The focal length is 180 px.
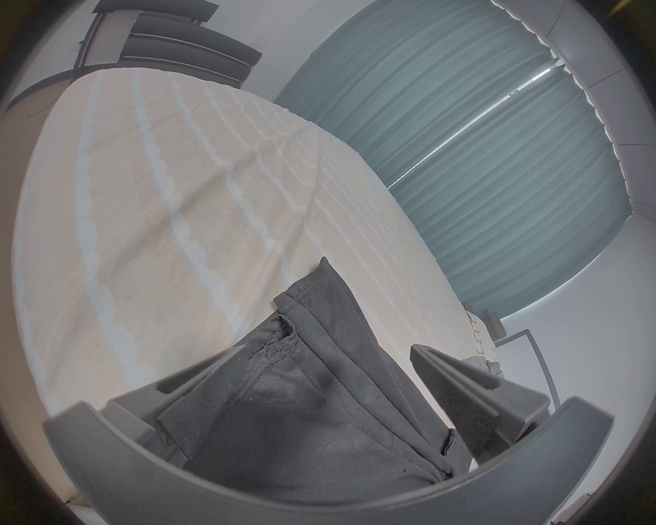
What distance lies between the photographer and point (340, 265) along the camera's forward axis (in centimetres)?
25.3

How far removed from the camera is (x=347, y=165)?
2.117ft

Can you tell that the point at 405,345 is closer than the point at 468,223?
Yes

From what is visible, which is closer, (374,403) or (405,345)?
(374,403)

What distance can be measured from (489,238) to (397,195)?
34.53 inches

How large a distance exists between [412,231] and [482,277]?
3.340 ft

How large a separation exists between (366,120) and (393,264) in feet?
4.93

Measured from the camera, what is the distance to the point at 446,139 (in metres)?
1.05

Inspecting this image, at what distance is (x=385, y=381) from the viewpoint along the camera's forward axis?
0.17 meters

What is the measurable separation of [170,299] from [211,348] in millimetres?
42

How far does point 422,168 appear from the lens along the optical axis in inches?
48.49

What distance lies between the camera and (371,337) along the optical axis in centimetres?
19.5

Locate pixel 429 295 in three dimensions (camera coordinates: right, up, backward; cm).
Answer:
(33.6, -10.9, -53.0)

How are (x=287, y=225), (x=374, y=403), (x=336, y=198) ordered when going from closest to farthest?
1. (x=374, y=403)
2. (x=287, y=225)
3. (x=336, y=198)

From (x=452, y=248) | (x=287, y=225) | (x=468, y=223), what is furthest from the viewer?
(x=452, y=248)

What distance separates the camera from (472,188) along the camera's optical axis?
3.617 feet

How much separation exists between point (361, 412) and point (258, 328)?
0.404ft

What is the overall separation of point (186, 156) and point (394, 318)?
379 millimetres

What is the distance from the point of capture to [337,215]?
328mm

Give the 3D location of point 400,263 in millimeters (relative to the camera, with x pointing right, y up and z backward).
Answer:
(200, -3, -461)

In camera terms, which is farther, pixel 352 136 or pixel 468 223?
pixel 352 136

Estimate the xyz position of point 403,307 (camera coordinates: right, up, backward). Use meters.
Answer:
(0.154, -0.091, -0.337)

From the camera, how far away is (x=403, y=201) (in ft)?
4.60
